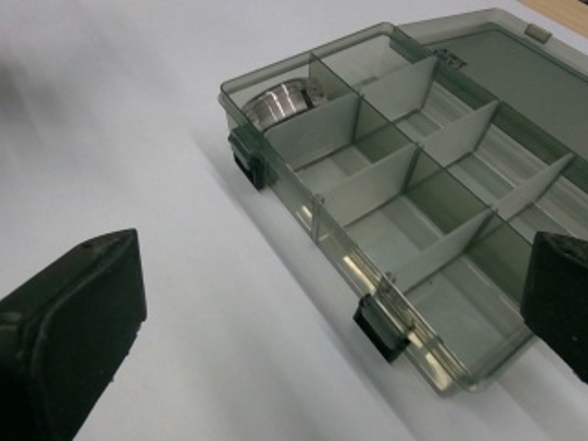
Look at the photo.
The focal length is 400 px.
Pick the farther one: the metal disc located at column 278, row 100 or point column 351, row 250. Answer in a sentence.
The more distant is the metal disc located at column 278, row 100.

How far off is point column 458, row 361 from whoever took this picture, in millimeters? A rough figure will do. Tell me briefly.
Maybe 142 mm.

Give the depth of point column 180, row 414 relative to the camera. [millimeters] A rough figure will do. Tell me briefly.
171 mm, roughly.

